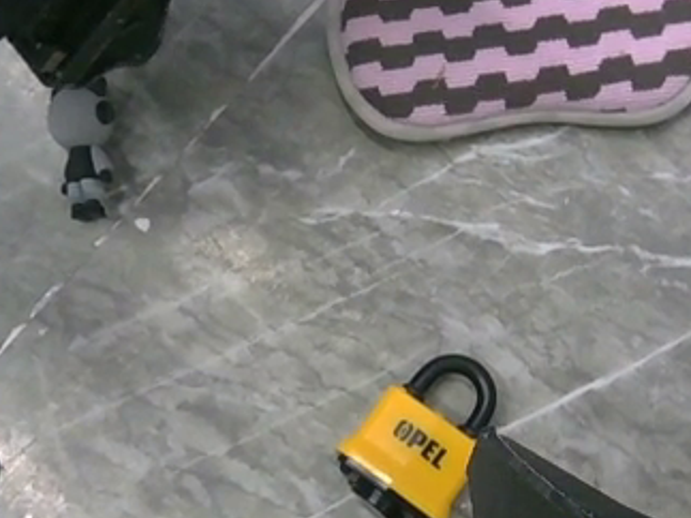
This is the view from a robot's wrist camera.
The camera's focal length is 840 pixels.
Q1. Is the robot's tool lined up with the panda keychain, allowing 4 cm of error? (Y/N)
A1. N

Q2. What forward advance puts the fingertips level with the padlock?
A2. 8.7 cm

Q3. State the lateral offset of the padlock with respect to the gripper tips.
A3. Right 5.9 cm

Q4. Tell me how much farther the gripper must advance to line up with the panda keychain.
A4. 20.2 cm

